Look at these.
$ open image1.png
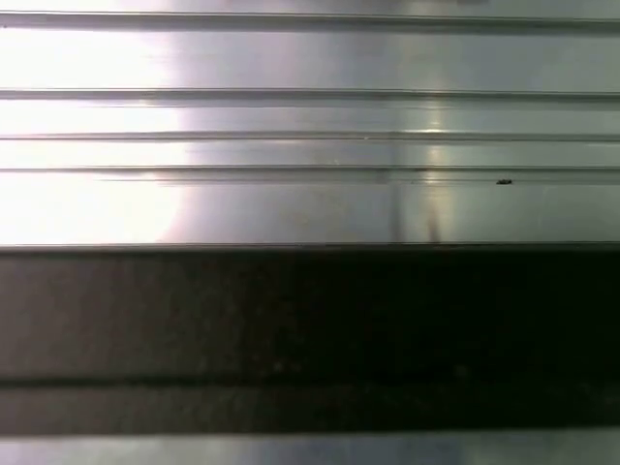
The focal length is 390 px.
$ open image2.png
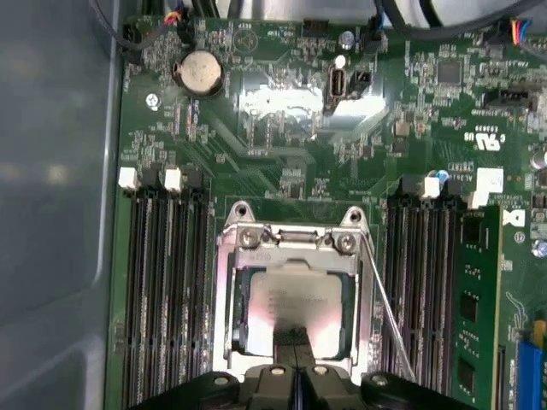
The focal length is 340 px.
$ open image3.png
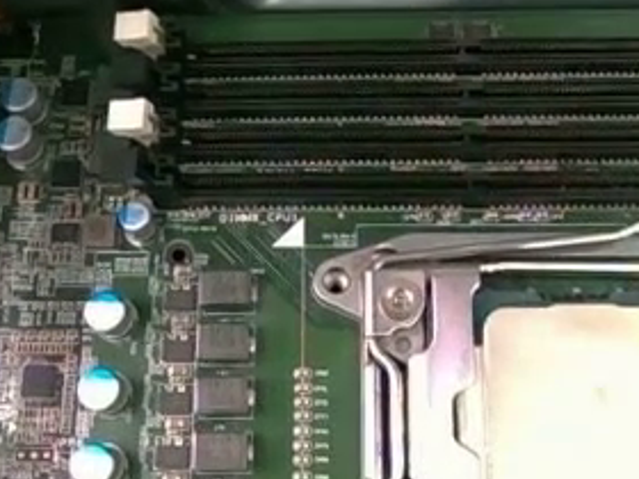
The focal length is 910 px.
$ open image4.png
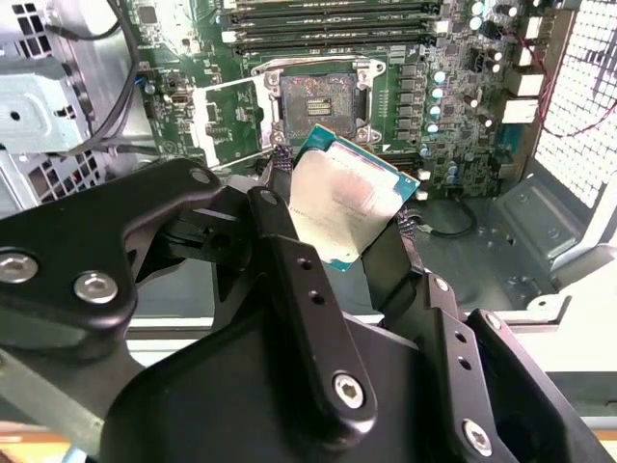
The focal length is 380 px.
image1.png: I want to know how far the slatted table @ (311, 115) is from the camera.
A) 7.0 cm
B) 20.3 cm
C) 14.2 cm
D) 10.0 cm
B
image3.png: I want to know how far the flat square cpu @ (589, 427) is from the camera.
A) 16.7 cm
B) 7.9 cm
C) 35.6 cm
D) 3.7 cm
A
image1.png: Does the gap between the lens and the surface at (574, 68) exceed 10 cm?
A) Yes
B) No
A
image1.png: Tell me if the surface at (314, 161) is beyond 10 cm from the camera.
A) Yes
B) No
A
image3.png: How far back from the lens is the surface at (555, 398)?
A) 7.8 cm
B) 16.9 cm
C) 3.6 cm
B
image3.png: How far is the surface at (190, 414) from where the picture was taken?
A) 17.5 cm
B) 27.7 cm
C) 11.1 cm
A
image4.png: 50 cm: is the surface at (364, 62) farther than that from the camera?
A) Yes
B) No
B
